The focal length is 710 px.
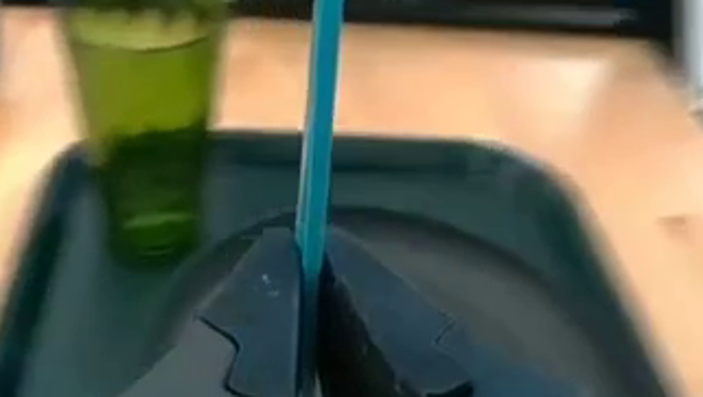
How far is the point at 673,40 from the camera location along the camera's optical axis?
0.718 metres

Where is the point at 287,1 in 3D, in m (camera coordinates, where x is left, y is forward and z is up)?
(0.063, 0.672, 0.190)

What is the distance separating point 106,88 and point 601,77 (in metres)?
0.474

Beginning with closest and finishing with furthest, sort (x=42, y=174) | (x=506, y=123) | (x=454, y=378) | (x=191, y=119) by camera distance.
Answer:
1. (x=454, y=378)
2. (x=191, y=119)
3. (x=42, y=174)
4. (x=506, y=123)

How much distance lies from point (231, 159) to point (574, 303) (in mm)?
242

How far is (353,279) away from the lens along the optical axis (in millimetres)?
88

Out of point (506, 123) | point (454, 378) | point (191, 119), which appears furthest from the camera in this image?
point (506, 123)

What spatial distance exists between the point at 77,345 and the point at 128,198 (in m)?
0.088

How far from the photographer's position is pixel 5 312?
35.9cm

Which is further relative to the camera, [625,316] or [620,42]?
[620,42]

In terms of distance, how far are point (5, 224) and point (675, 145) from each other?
0.509 m

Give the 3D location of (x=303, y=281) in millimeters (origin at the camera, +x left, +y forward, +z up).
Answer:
(6, 89, -10)

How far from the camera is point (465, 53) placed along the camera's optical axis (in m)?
0.672

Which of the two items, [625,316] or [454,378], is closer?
[454,378]

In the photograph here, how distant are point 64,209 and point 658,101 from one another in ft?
1.637

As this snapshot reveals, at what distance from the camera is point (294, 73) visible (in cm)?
61.2

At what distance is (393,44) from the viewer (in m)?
0.670

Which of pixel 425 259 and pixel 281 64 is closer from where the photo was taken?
pixel 425 259

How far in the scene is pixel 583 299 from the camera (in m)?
0.407

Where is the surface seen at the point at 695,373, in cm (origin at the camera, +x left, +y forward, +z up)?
(-18.7, 43.5, -9.6)

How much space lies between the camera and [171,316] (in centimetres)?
36.8

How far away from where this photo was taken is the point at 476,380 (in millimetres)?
66
